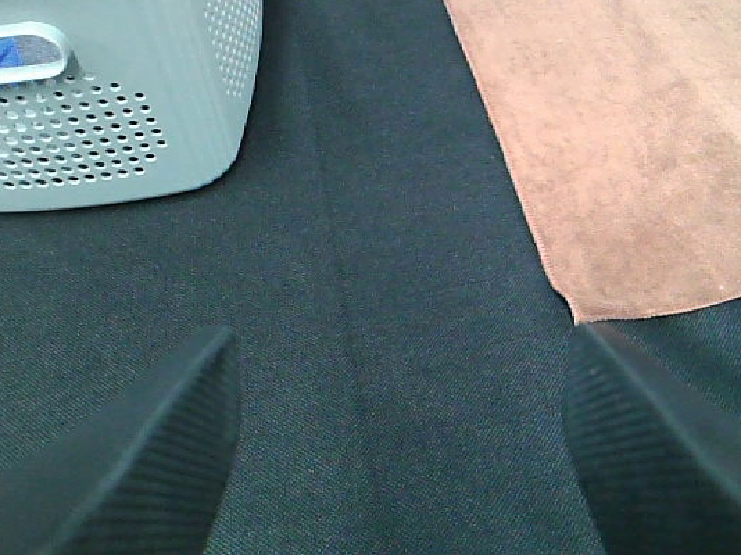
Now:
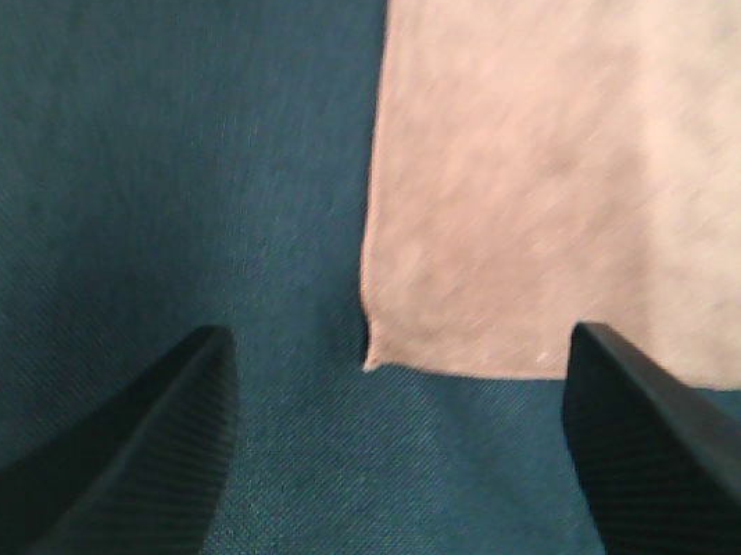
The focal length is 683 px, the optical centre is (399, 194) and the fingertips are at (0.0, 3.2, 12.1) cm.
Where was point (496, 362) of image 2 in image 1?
[683, 300]
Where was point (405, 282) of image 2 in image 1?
[582, 272]
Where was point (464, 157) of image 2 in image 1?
[587, 187]
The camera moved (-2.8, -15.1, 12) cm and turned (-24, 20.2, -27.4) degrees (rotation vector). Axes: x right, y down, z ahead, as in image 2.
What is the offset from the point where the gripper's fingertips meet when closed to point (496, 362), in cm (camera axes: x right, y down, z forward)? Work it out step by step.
In image 1: (683, 300)
Lens distortion: small
Corrected for the turn = (683, 300) rotated by (24, -20.2, 27.4) degrees = (425, 76)
Parallax in y = 76 - 362 = -286 px
Pixels from centre = 76 - 194 = -118 px
Depth = (focal length × move down - pixels from centre × move ahead) / parallax = (683 × (-15.1) - (-118) × 12) / (-286) = (-10313.3 - (-1416)) / (-286) = -8897.3 / (-286) = 31.1 cm
Right of the camera = (x - centre x) × depth / focal length = (496 - 399) × 31.1 / 683 = 4.4 cm
Down from the camera = (y - centre y) × depth / focal length = (362 - 194) × 31.1 / 683 = 7.6 cm
From the fingertips = (right, down, depth) - fingertips = (4.4, 7.6, 31.1) - (0.0, 3.2, 12.1) = (4.4, 4.4, 19.0) cm
Would closing now pinch that exact spot? no
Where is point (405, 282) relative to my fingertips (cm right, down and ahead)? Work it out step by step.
In image 1: (582, 272)
Lens distortion: small
Corrected for the turn = (582, 272) rotated by (24, -20.2, 27.4) degrees = (357, 8)
Parallax in y = 8 - 282 = -274 px
Pixels from centre = 8 - 194 = -186 px
Depth = (focal length × move down - pixels from centre × move ahead) / parallax = (683 × (-15.1) - (-186) × 12) / (-274) = (-10313.3 - (-2232)) / (-274) = -8081.3 / (-274) = 29.5 cm
Right of the camera = (x - centre x) × depth / focal length = (405 - 399) × 29.5 / 683 = 0.3 cm
Down from the camera = (y - centre y) × depth / focal length = (282 - 194) × 29.5 / 683 = 3.8 cm
From the fingertips = (right, down, depth) - fingertips = (0.3, 3.8, 29.5) - (0.0, 3.2, 12.1) = (0.3, 0.6, 17.4) cm
Would closing now pinch that exact spot? no
